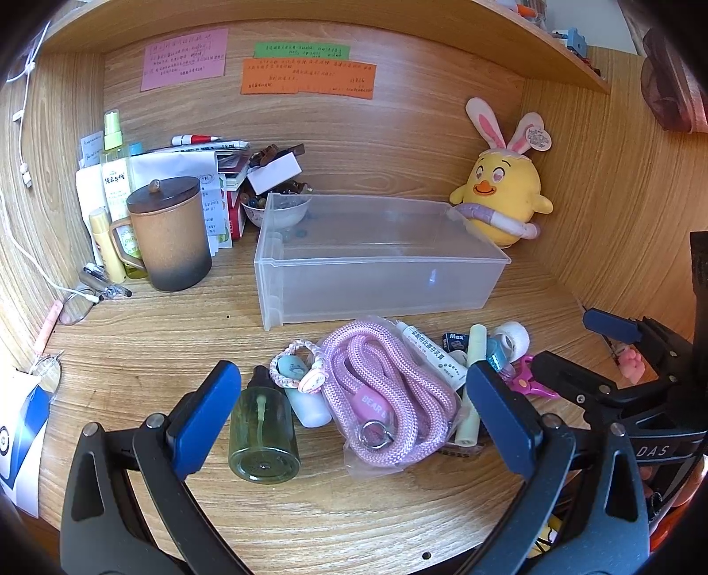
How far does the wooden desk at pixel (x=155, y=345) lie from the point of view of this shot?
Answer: 8.2 in
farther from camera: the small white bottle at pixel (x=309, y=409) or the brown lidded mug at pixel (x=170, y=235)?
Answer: the brown lidded mug
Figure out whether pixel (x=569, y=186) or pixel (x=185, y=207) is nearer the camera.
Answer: pixel (x=185, y=207)
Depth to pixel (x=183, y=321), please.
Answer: 9.4 in
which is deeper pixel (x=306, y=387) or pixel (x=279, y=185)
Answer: pixel (x=279, y=185)
